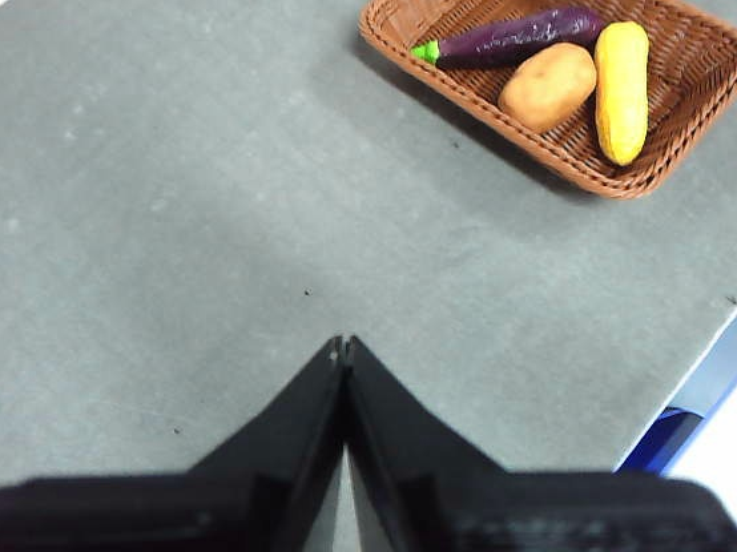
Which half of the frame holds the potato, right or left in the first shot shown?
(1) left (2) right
2

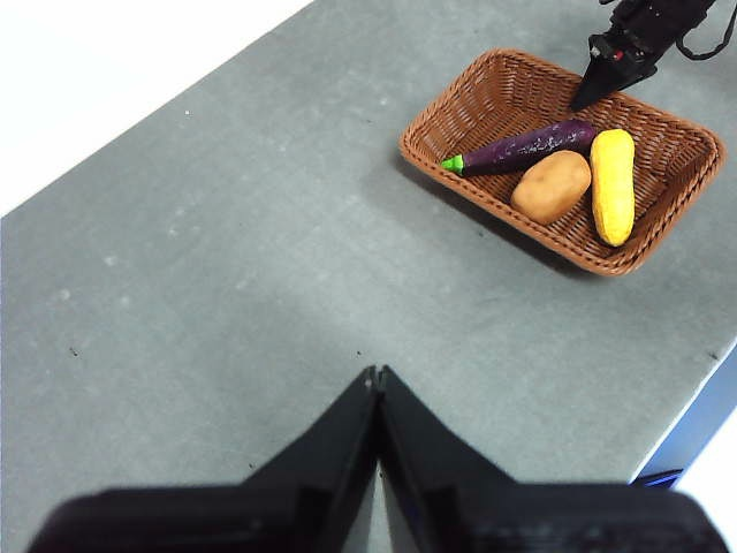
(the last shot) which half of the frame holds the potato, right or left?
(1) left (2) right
2

